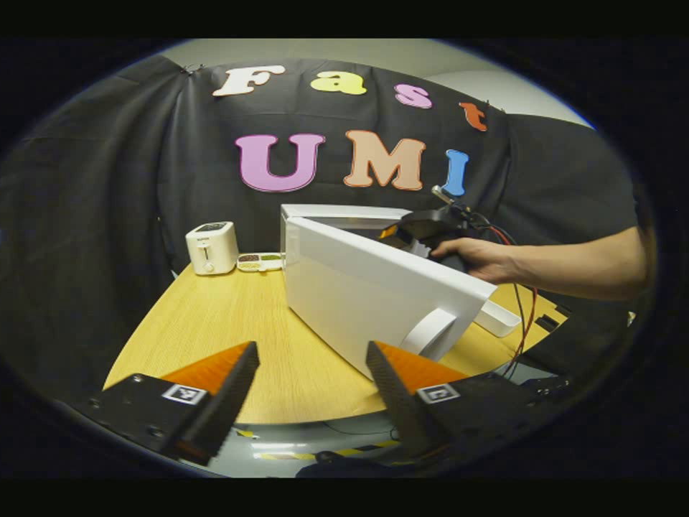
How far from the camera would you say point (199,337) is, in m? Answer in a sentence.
Point (199,337) lies at roughly 0.350 m from the camera.
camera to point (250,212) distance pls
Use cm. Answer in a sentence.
Point (250,212) is at a depth of 75.3 cm.
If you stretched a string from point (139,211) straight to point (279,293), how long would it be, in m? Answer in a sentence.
distance from point (139,211) to point (279,293) is roughly 0.594 m
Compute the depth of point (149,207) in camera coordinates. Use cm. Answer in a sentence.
Measured from the camera, point (149,207) is 57.0 cm away.
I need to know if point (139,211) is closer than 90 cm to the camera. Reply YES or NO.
YES
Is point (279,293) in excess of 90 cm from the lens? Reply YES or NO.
NO
